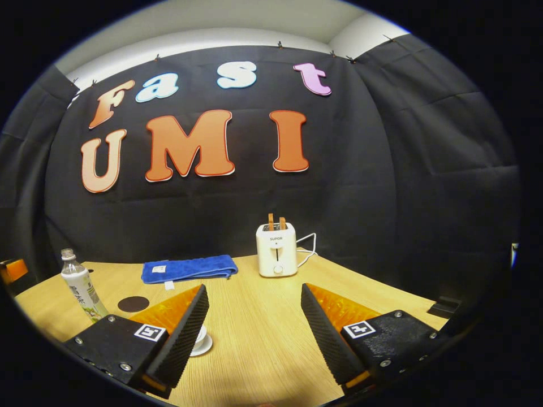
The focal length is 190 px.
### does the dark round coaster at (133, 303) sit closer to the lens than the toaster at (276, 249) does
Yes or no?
Yes

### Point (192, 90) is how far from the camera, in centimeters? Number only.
64.1

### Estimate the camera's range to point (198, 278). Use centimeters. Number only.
52.3

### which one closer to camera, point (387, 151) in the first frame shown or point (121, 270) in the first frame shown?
point (121, 270) in the first frame shown

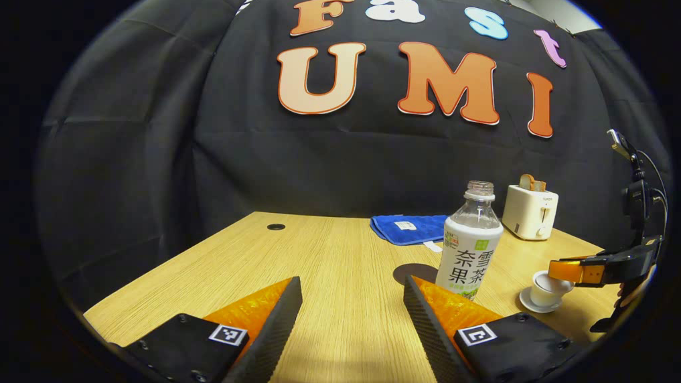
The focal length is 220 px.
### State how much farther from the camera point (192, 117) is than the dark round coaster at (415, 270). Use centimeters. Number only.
28.3

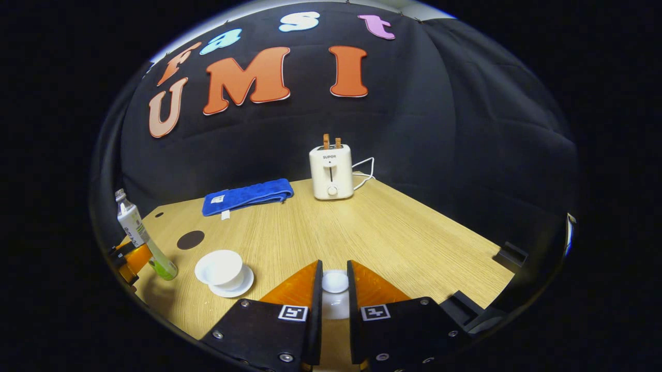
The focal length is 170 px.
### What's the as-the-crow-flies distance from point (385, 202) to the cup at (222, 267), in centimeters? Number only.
44.6

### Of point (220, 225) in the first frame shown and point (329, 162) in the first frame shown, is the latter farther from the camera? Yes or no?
Yes

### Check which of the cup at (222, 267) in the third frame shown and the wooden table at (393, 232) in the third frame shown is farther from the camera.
wooden table

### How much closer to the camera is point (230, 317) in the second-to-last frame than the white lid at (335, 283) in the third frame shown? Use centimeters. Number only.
3.3

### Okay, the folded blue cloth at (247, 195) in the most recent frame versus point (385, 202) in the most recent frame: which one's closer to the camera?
point (385, 202) in the most recent frame

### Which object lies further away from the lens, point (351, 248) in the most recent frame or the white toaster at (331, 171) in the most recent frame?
white toaster at (331, 171) in the most recent frame

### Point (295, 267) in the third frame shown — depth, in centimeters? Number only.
24.6

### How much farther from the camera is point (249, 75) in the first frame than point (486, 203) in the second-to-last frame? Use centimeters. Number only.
54.1

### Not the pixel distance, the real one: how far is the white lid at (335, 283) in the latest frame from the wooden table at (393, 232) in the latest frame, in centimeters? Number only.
24.4

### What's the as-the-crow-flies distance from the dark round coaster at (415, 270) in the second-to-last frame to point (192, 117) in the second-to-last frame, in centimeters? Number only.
93.8

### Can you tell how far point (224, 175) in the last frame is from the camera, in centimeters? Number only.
64.2

